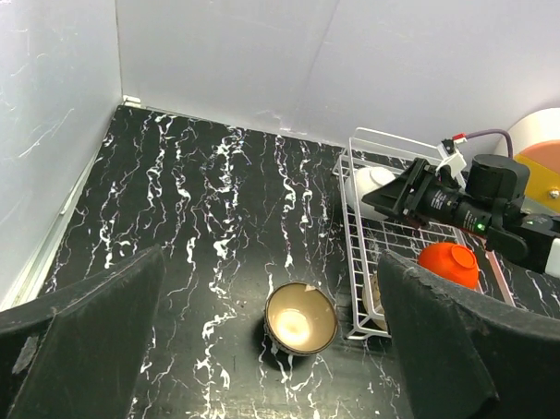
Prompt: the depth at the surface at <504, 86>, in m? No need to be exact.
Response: Approximately 0.82 metres.

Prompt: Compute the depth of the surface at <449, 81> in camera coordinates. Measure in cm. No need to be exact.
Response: Somewhere near 81 centimetres.

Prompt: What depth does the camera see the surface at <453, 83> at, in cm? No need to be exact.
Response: Looks like 81 centimetres.

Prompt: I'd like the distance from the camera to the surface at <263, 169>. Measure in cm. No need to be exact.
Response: The depth is 80 centimetres.

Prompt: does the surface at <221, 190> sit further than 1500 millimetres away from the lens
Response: no

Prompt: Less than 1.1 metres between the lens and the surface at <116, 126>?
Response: yes

